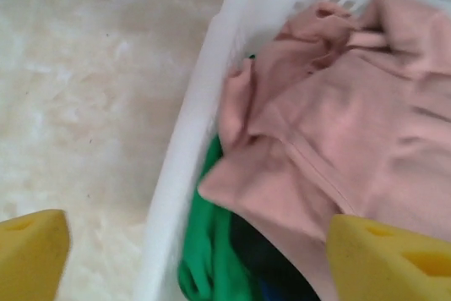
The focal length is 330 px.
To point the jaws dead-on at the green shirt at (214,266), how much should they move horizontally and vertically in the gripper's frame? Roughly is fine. 1 centimetre to the right and 10 centimetres down
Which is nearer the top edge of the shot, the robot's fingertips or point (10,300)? the robot's fingertips
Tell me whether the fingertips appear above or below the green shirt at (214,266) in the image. above
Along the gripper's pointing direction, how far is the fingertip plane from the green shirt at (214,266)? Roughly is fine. roughly 7 centimetres
